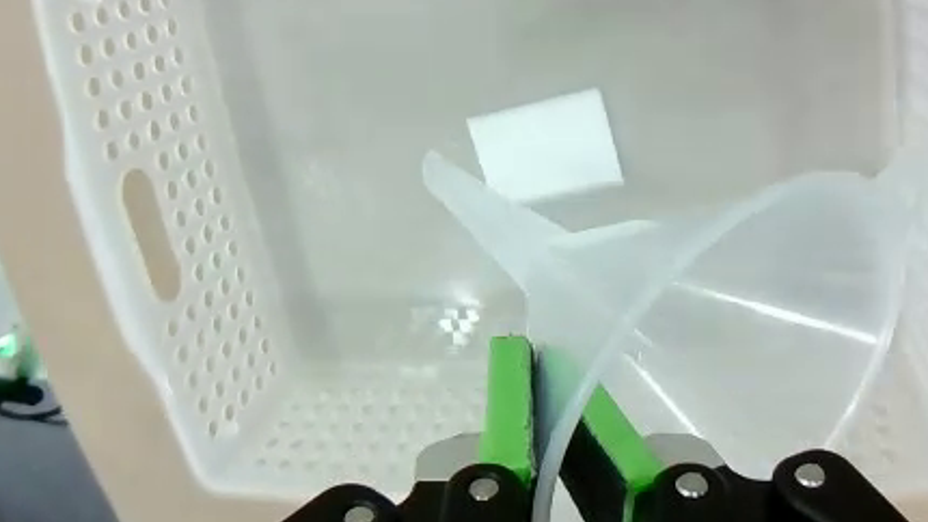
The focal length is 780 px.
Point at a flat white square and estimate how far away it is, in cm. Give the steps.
Location: (544, 141)
Opposite edges: (481, 166), (611, 135)
Size in pixels = √((611 − 481)² + (166 − 135)²) = 134 px
Real size ≈ 5.0 cm
Distance from the camera = focal length × real size ÷ size in pixels = 780 × 5.0 ÷ 134 = 29.1 cm
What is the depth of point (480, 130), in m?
0.286
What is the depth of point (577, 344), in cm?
13.6
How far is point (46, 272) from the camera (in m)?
0.363
